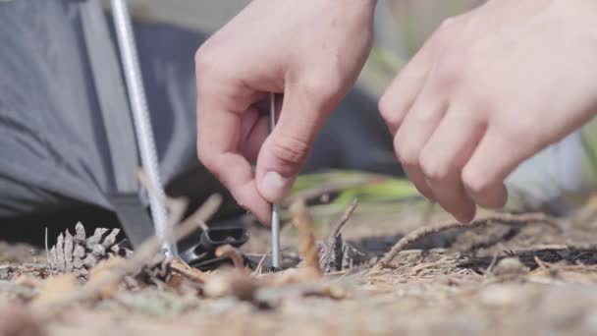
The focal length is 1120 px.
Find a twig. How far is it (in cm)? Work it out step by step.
Pixel: (127, 265)
Endpoints: (42, 318), (221, 200)
Apparent size = √((221 − 42)² + (318 − 200)²) = 214 px
Real size ≈ 10.1 cm
Distance from the camera = focal length × real size ÷ apparent size = 1120 × 10.1 ÷ 214 = 52.9 cm
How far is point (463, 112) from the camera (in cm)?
59.9
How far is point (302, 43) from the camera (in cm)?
67.2
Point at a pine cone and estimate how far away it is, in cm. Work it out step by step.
Pixel: (83, 251)
Endpoints: (49, 259), (130, 250)
Apparent size = √((130 − 49)² + (259 − 250)²) = 81 px
Real size ≈ 4.8 cm
Distance from the camera = focal length × real size ÷ apparent size = 1120 × 4.8 ÷ 81 = 66.4 cm
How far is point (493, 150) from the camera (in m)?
0.59
